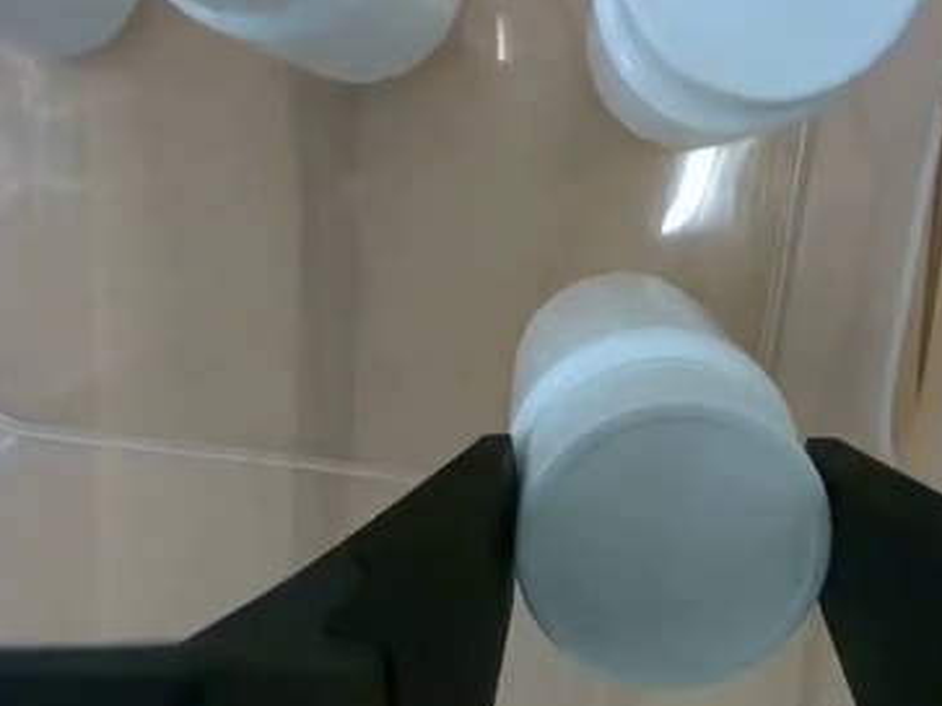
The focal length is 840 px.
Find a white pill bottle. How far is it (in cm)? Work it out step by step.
Location: (665, 535)
Edges: (519, 485), (817, 474)
Apparent span = √((817 - 519)² + (485 - 474)²) = 298 px
Actual span ≈ 3.2 cm
Depth = focal length × actual span / apparent span = 840 × 3.2 / 298 = 9.0 cm
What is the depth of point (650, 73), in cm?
10.4
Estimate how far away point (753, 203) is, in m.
0.175
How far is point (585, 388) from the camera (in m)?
0.097
